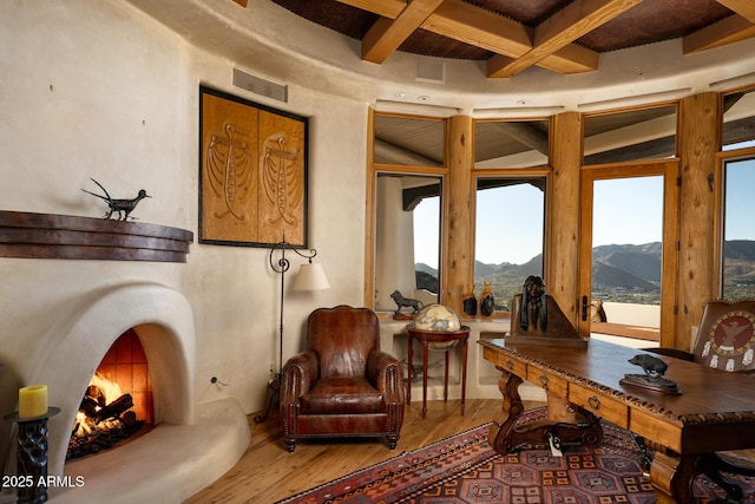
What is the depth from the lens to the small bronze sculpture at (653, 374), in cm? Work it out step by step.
Opposite edges: (620, 380), (680, 394)
True span parallel to the image plane ≈ 29.6 cm
Apparent span = √((680 - 620)² + (394 - 380)²) = 62 px
Focal length ≈ 440 px
Depth = focal length × true span / apparent span = 440 × 29.6 / 62 = 210.1 cm
